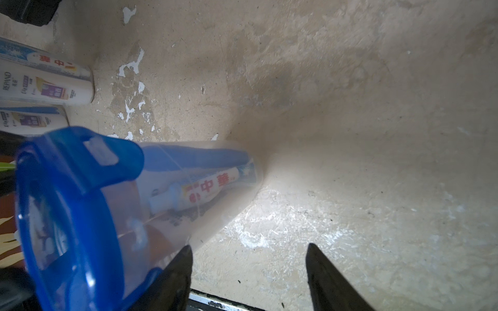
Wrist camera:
To get the blue clip lid located at 71,161 straight ahead of the gripper, up or down in its camera view? up
Say the depth of the blue clip lid located at 71,161. (in mm) No need to be exact. Number only. 64
Is the blue clip lid located at 71,161 leftward or rightward of the gripper? left
